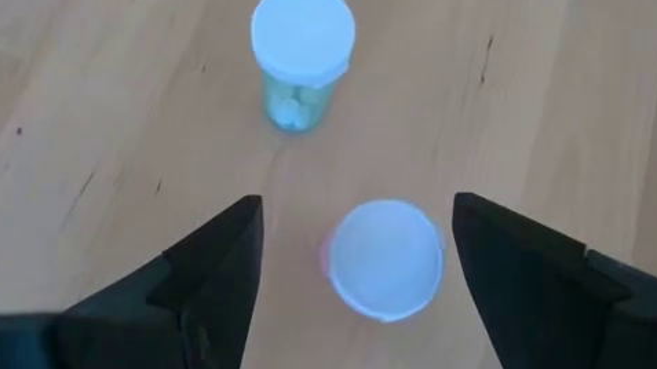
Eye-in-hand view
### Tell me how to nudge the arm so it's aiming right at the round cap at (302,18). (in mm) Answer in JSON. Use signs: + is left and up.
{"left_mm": 15, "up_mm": 46}

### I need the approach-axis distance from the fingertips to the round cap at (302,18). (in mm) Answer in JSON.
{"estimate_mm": 21}

